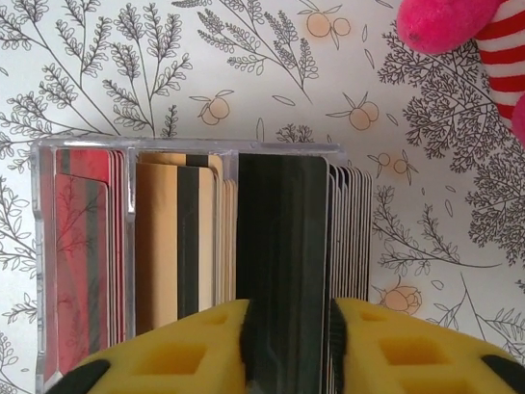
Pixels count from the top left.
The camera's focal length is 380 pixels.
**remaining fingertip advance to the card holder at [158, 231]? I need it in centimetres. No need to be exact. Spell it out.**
Four centimetres.

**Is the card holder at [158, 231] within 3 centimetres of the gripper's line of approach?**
No.

